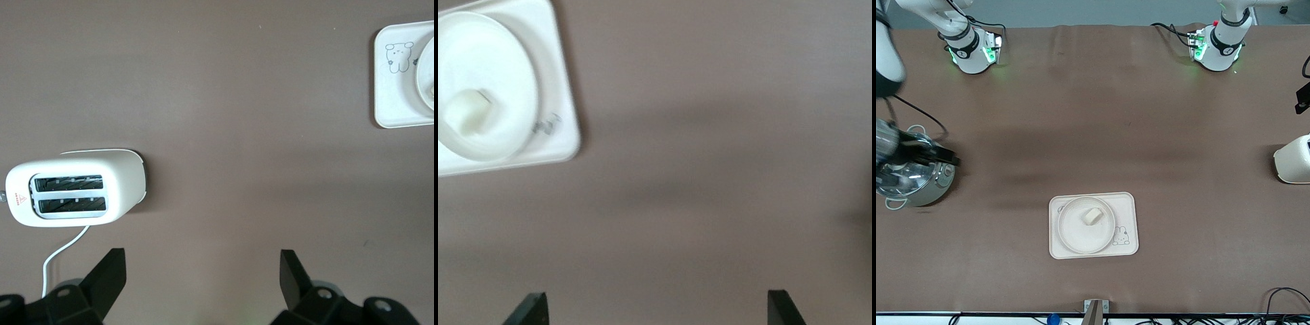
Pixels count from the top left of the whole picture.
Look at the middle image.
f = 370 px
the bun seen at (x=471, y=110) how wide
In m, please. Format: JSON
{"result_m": 0.059}

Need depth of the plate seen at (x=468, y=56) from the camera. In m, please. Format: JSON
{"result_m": 0.494}

